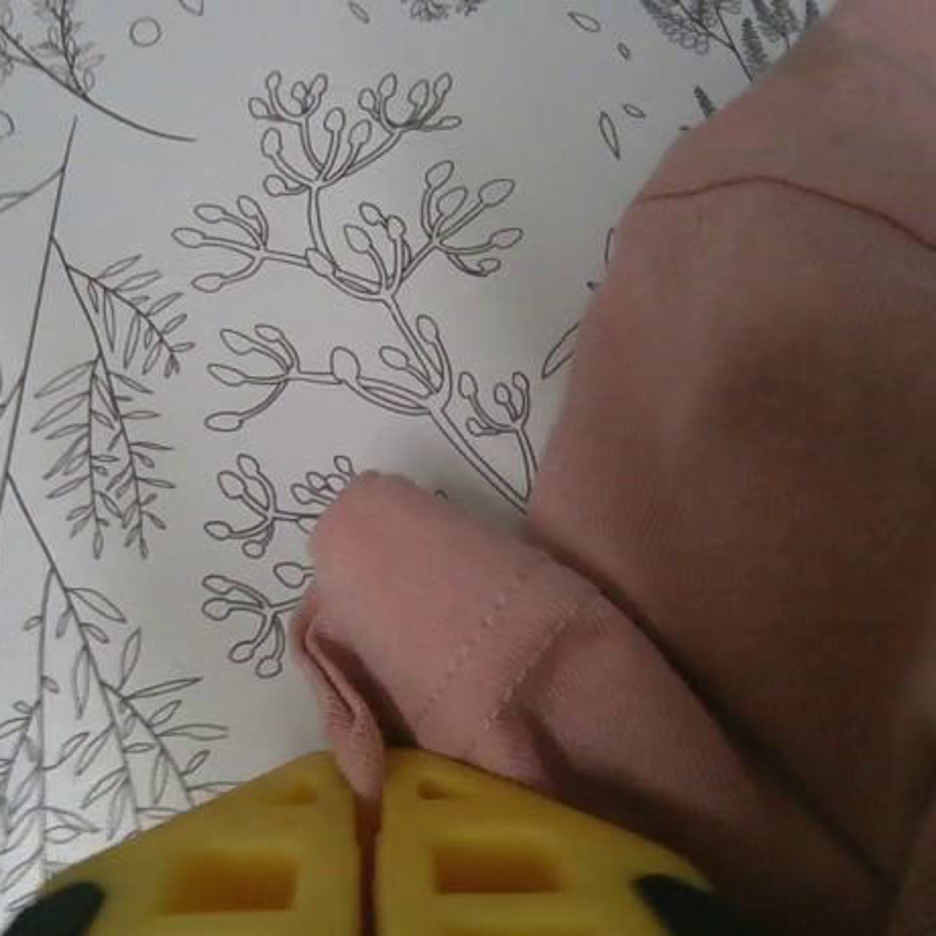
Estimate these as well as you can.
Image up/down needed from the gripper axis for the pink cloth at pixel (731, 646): up
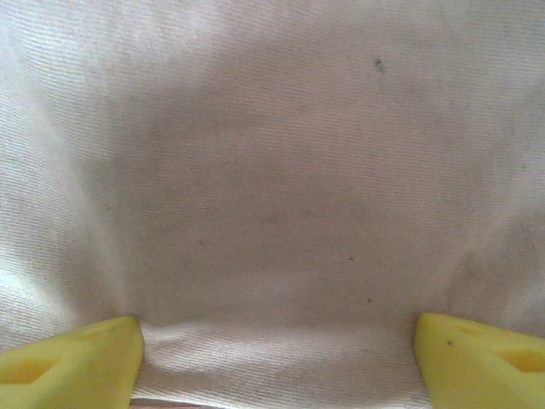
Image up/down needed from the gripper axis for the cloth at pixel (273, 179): up
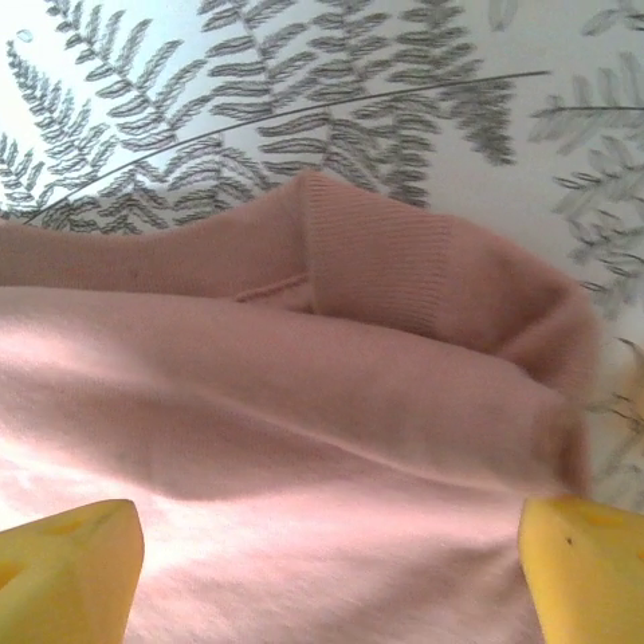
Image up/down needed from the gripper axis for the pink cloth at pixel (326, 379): up
